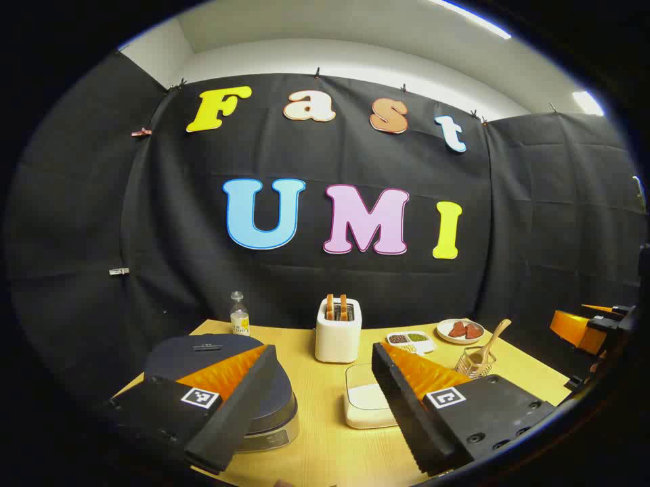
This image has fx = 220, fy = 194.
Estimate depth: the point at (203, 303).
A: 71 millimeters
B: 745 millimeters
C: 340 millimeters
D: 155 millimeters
B: 745 millimeters
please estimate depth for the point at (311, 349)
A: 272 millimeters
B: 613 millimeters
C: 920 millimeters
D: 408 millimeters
B: 613 millimeters
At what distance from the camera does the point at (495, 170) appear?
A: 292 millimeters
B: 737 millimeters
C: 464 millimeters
B: 737 millimeters
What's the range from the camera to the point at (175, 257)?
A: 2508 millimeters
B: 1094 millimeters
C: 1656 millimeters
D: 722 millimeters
D: 722 millimeters
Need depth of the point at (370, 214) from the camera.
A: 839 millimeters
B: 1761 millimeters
A: 839 millimeters
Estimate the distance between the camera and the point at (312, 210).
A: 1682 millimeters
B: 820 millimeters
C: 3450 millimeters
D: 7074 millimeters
B: 820 millimeters
